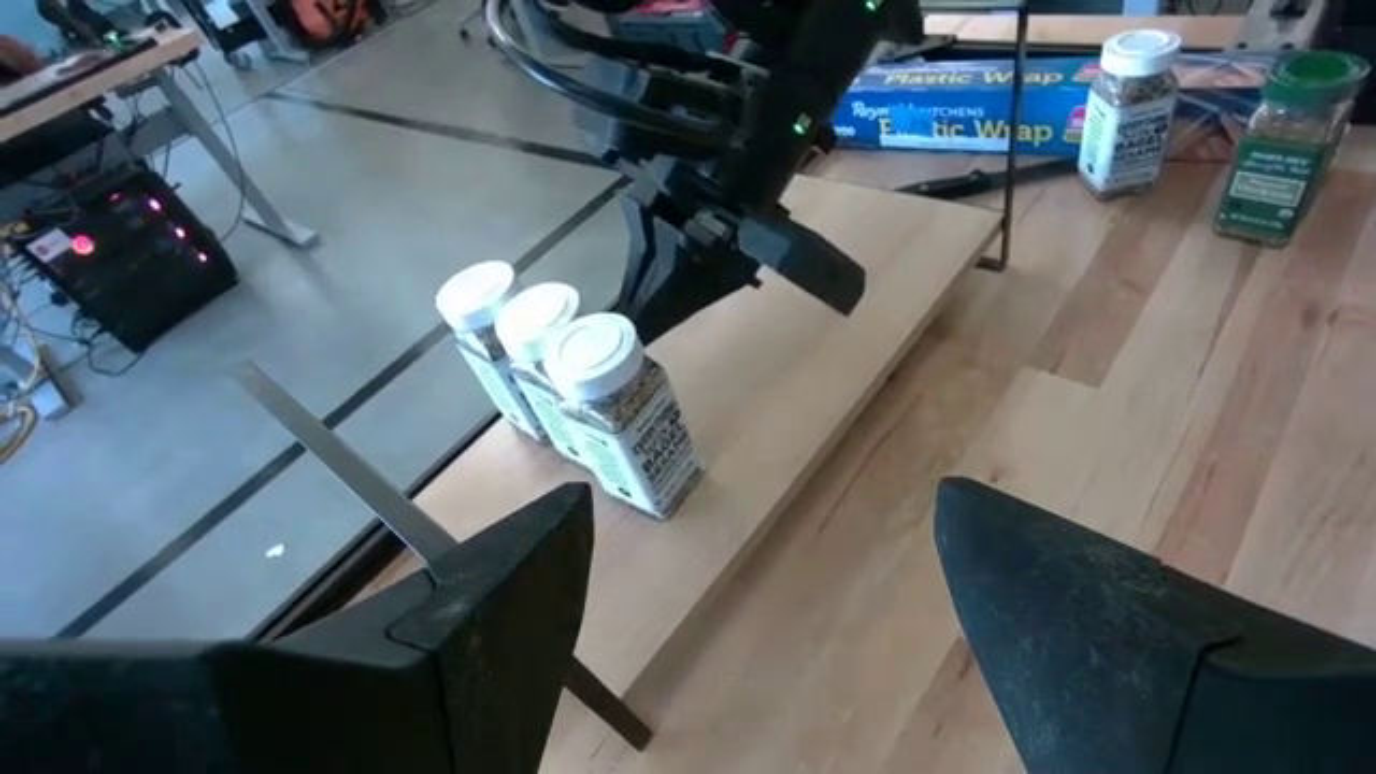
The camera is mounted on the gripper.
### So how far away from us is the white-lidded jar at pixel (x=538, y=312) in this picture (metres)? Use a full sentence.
Along the camera's viewing axis, the white-lidded jar at pixel (x=538, y=312) is 0.339 m out.

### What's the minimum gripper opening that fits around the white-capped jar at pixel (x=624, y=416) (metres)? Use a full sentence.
Side to side, the width of the white-capped jar at pixel (x=624, y=416) is about 0.051 m.

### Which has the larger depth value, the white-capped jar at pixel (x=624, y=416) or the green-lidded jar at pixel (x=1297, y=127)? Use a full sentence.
When the white-capped jar at pixel (x=624, y=416) and the green-lidded jar at pixel (x=1297, y=127) are compared by camera distance, the farther is the green-lidded jar.

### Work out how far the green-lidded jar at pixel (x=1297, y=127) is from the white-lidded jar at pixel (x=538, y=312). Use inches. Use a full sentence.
The white-lidded jar at pixel (x=538, y=312) lies at a distance from the green-lidded jar at pixel (x=1297, y=127) of about 17.6 in.

